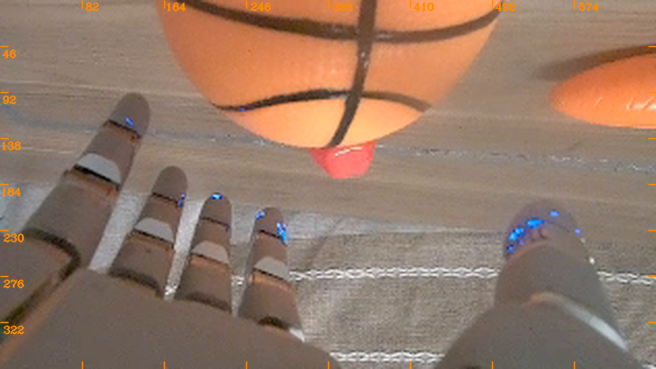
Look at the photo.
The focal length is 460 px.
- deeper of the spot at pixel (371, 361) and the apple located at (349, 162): The spot at pixel (371, 361).
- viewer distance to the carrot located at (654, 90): 307 mm.
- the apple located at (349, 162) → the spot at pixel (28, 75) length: 276 mm.
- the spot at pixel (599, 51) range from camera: 306 mm.
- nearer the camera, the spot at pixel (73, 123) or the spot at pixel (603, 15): The spot at pixel (603, 15).
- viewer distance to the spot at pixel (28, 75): 356 mm.
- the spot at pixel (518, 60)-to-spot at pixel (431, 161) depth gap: 159 mm.
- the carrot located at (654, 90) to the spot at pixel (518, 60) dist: 73 mm.
